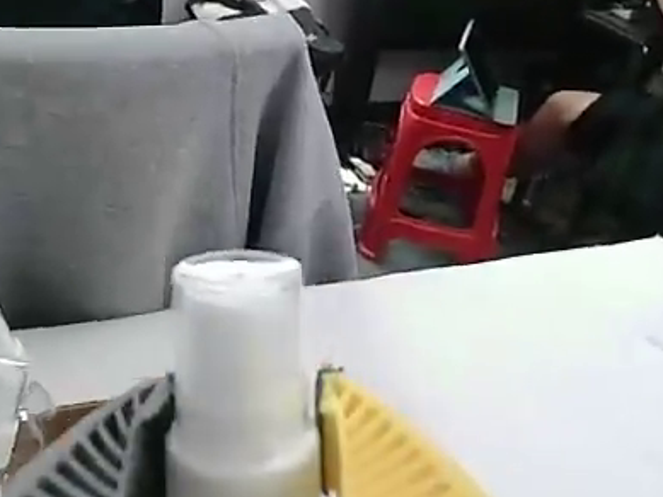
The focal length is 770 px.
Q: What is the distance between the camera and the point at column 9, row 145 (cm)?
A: Close to 44.8 cm.
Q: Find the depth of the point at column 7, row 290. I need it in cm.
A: The depth is 50.3 cm.
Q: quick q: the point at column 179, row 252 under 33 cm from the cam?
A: No
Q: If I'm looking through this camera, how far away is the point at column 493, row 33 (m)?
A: Close to 2.100 m.
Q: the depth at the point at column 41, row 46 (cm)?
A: Roughly 43.3 cm.
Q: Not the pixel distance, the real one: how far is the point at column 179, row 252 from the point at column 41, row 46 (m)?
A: Close to 0.176 m.
